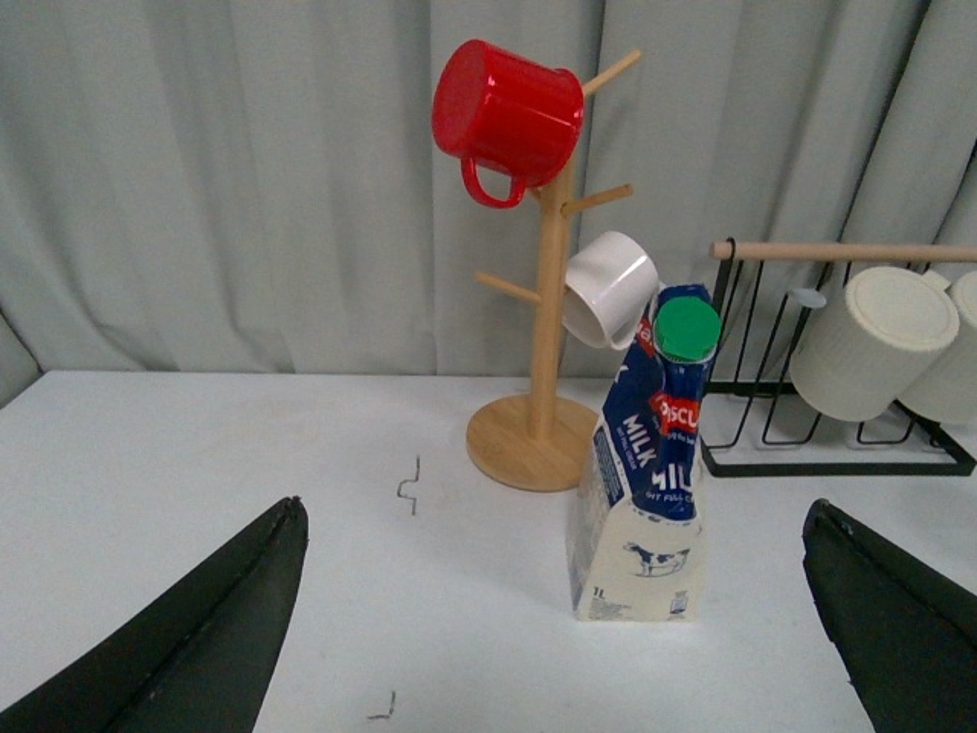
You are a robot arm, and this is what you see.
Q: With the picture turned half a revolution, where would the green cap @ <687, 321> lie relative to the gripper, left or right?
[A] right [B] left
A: B
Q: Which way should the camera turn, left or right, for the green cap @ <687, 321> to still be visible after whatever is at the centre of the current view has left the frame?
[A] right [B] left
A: A
